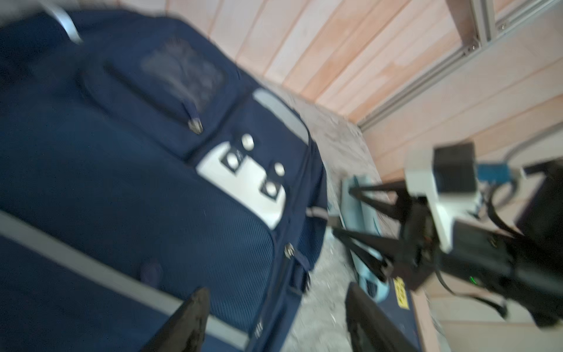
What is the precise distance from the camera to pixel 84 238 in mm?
139

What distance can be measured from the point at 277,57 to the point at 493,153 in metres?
0.622

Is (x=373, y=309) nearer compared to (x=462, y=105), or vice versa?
(x=373, y=309)

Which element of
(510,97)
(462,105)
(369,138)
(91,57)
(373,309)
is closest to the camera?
(373,309)

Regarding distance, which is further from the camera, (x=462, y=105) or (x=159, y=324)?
(x=462, y=105)

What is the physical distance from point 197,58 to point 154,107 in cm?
9.5

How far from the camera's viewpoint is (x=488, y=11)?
452mm

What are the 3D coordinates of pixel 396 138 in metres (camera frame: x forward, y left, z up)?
(0.706, -0.433, 0.142)

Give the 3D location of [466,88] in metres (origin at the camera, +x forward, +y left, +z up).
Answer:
(0.575, -0.555, 0.252)

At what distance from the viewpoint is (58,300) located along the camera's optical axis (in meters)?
0.123

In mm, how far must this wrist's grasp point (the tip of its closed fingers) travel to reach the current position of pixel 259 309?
113

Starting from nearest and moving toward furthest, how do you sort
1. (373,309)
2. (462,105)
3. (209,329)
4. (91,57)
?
(373,309)
(209,329)
(91,57)
(462,105)

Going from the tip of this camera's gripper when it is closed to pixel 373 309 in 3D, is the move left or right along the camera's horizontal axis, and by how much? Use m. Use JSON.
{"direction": "right", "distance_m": 0.037}

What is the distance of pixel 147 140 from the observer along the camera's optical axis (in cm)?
18.8

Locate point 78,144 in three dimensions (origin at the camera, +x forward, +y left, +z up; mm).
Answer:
(154, 155, 27)

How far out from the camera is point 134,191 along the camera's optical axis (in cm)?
16.9

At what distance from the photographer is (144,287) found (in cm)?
14.7

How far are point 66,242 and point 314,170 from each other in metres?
0.281

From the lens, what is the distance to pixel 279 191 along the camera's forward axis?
25.6 centimetres

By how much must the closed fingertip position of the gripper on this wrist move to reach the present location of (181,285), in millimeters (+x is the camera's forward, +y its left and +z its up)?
(68, 77, -30)

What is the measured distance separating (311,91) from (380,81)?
23.2 cm

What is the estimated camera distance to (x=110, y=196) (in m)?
0.157

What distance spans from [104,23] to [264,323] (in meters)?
0.343

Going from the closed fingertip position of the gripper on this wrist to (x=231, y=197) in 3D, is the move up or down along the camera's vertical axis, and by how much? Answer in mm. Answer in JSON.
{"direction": "up", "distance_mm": 34}

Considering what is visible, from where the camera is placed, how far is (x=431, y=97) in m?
0.634

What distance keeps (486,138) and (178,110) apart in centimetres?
76.2
